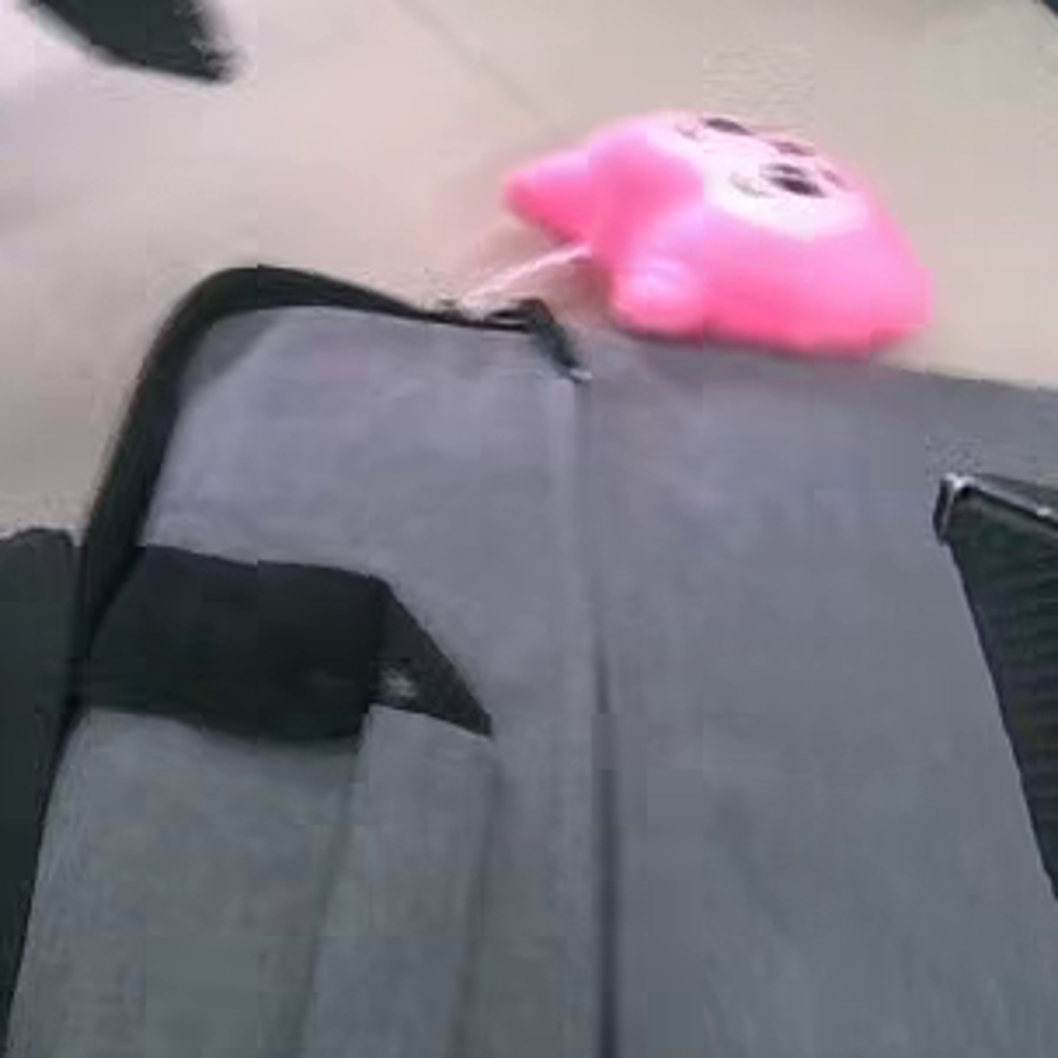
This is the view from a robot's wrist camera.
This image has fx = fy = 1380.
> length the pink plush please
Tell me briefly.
Measured end to end, the pink plush is approximately 4.2 inches.
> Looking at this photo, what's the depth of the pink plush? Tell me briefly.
The camera is separated from the pink plush by 13.4 inches.
